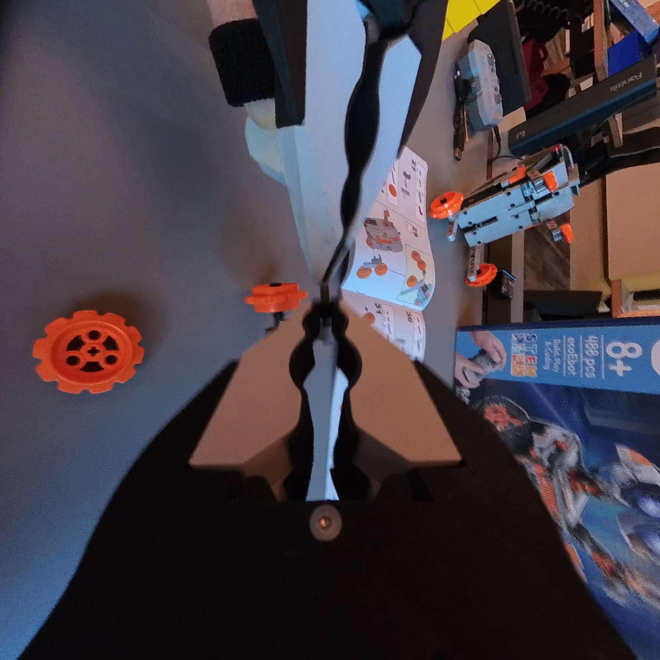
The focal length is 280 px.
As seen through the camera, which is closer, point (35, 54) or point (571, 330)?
point (35, 54)

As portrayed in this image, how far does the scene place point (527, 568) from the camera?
4.5cm

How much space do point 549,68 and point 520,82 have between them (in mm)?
3143

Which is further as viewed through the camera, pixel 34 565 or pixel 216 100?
pixel 216 100

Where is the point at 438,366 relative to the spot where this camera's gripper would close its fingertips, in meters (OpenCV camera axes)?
(0.135, 0.058, 0.188)

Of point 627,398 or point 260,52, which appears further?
point 627,398

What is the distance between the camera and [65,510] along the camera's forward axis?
131 millimetres

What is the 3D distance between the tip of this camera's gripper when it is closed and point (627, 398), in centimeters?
28.1

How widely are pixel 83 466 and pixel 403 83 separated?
22.7 cm

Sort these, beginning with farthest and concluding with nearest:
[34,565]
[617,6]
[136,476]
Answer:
[617,6]
[34,565]
[136,476]

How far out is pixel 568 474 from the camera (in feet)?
0.849

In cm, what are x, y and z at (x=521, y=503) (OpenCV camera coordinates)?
(3.9, 3.5, 5.6)

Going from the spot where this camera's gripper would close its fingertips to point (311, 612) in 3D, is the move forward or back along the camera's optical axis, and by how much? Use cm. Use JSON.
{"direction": "back", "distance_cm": 11.3}

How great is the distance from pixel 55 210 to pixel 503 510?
0.206 metres

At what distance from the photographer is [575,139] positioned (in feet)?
7.005

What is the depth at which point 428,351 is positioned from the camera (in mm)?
328

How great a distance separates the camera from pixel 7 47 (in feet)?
0.411

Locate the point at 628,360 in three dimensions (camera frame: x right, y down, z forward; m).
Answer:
(0.261, 0.026, 0.242)

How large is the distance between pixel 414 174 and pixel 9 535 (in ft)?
1.343

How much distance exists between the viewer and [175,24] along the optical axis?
0.557 ft

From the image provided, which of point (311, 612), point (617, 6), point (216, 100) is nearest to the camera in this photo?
point (311, 612)

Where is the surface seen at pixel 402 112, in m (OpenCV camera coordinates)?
(0.032, -0.095, 0.121)

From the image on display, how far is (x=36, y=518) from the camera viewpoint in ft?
0.409

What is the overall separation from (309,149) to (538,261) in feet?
11.875

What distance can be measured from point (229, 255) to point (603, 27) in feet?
7.775

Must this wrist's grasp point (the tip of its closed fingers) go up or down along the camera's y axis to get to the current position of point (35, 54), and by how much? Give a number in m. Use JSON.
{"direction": "up", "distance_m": 0.117}

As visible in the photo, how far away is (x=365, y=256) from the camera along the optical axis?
0.243 m
